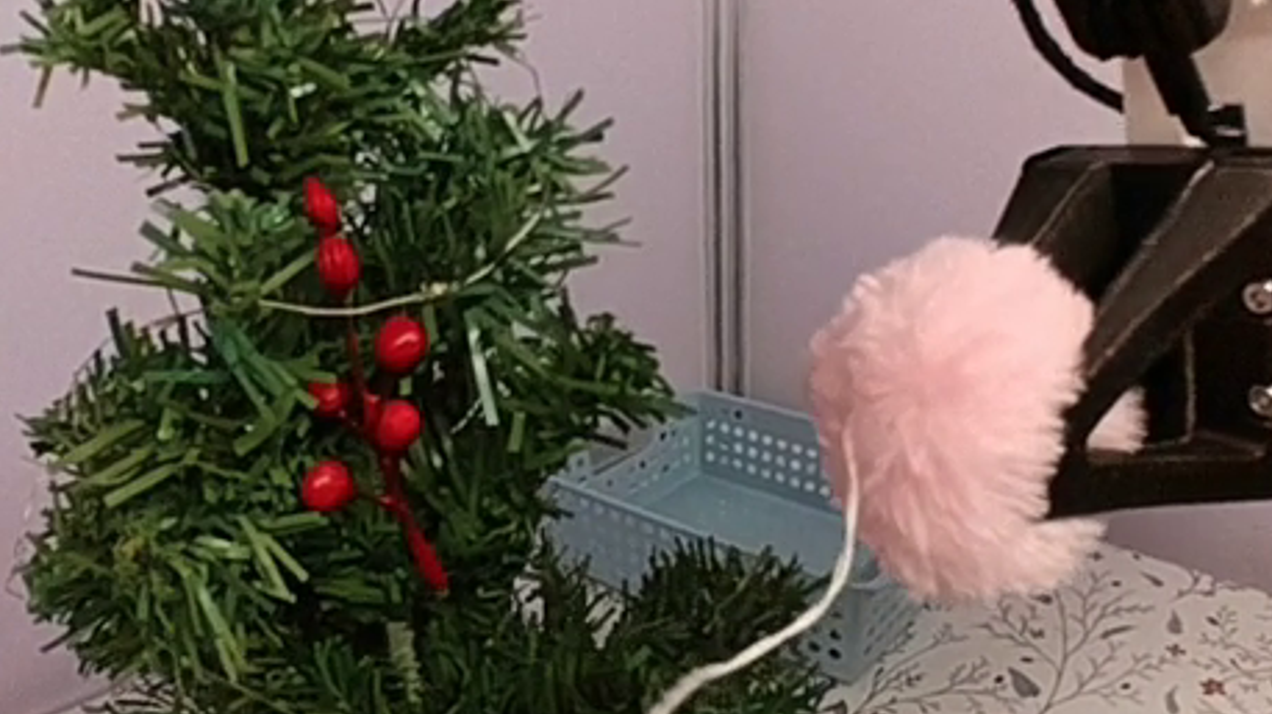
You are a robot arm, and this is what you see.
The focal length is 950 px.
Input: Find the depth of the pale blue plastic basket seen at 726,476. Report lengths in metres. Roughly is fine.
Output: 0.85 m
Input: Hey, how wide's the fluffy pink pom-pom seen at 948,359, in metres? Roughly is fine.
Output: 0.04 m
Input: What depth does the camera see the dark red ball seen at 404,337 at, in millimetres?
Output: 153 mm
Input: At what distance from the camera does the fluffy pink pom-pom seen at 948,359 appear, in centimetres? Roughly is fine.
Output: 13 cm
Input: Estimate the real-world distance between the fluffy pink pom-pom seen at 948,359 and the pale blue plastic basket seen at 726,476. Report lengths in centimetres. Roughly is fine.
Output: 72 cm
